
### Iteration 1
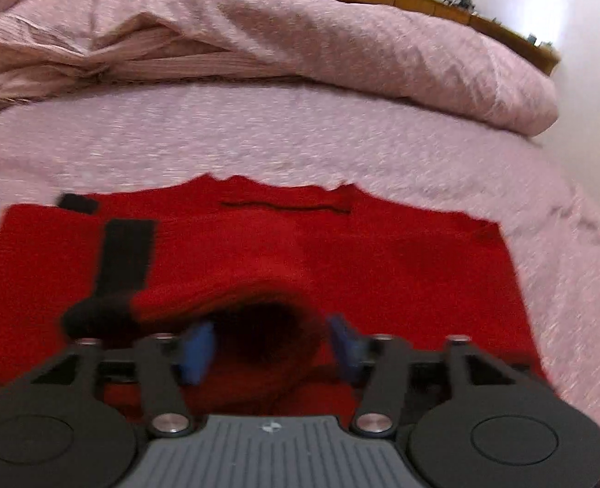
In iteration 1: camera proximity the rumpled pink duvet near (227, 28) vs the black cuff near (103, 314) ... black cuff

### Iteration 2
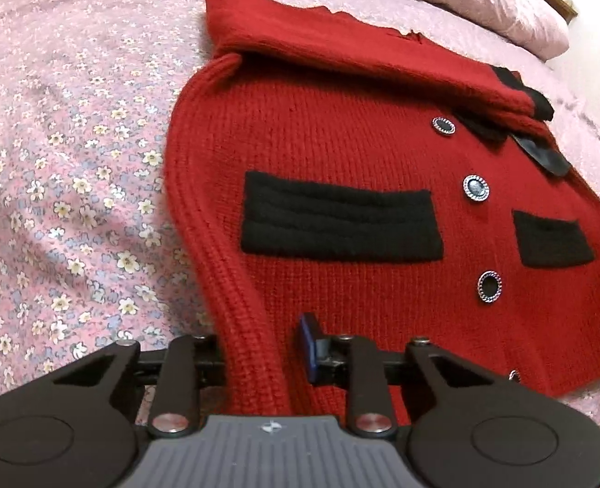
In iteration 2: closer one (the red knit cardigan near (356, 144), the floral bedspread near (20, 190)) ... floral bedspread
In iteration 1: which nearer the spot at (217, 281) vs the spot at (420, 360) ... spot at (420, 360)
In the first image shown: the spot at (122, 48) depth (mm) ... 398
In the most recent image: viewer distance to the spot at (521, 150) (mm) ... 298
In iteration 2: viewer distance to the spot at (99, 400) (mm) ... 60
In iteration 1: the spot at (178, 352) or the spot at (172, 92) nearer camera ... spot at (178, 352)
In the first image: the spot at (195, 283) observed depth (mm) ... 145
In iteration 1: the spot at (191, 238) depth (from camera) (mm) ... 205
